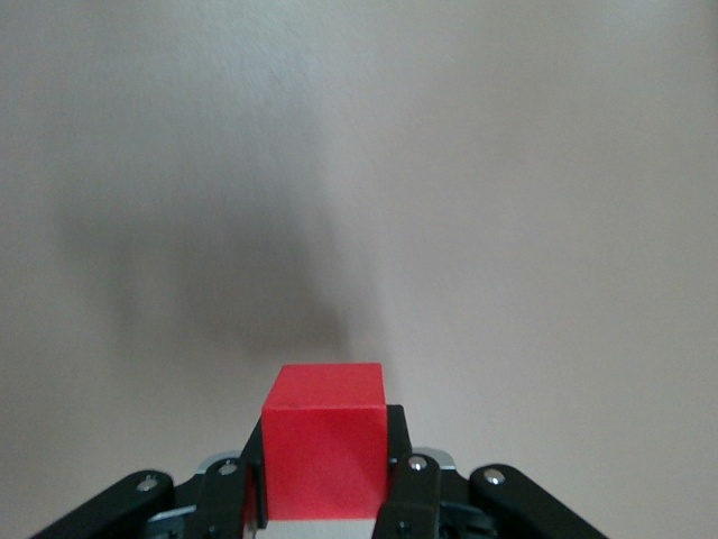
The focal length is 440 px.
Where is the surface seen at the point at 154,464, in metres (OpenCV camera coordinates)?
(-0.096, 0.089, 0.199)

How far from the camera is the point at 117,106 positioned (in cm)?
21.1

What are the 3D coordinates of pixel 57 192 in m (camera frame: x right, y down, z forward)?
(-0.144, -0.037, 0.203)

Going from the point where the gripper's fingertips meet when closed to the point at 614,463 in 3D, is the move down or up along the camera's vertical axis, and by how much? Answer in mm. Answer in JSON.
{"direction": "down", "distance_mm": 45}

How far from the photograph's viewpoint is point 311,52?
231 millimetres

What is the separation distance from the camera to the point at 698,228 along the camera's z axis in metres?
0.258

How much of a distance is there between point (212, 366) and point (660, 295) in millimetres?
250

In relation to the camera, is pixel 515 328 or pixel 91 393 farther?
pixel 515 328

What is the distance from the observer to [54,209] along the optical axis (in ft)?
0.663

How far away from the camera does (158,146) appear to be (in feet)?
0.699

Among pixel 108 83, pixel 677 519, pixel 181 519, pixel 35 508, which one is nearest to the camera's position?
pixel 181 519

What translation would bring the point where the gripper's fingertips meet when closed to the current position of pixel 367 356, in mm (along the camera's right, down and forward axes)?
(14, -17, 56)

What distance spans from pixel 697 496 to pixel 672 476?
0.018 meters

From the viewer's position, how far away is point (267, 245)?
21.7 cm

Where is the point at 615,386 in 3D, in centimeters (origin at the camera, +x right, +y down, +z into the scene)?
(14.1, 6.4, 23.9)

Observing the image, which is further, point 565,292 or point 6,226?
point 565,292

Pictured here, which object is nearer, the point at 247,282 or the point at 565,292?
the point at 247,282

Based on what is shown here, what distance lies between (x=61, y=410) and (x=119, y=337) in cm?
4.0

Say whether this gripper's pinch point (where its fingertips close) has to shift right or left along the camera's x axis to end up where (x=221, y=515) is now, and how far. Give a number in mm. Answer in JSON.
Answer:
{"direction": "left", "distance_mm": 19}

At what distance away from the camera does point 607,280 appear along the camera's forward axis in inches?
9.64

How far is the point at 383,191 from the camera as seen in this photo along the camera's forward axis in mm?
230

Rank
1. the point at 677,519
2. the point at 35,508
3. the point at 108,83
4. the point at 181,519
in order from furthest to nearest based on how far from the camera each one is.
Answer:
the point at 677,519
the point at 108,83
the point at 35,508
the point at 181,519

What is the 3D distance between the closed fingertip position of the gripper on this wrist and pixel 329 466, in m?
0.044

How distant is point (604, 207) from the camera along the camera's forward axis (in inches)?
9.81

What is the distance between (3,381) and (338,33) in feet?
0.770

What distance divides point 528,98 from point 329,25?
120 mm

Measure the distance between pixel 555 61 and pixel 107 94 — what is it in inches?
9.70
